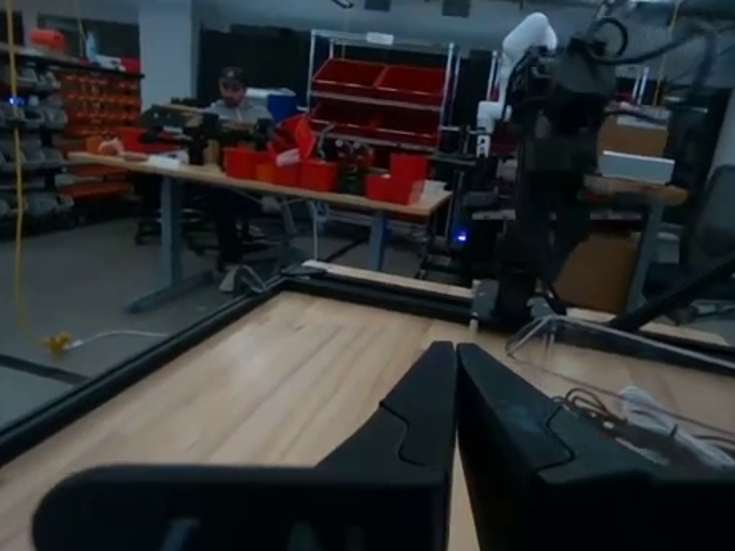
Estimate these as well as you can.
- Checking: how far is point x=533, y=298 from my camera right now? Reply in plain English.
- The distance from the camera to point x=533, y=298 is 76cm.
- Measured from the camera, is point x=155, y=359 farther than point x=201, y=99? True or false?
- False.
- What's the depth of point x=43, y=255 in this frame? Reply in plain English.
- From where the picture was taken, point x=43, y=255 is about 355cm away.
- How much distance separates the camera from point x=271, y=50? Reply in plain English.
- Point x=271, y=50 sits 500cm from the camera.
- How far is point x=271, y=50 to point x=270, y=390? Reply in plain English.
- Going straight from point x=271, y=50 to point x=270, y=390 covers 505cm.
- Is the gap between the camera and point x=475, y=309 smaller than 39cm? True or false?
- False.
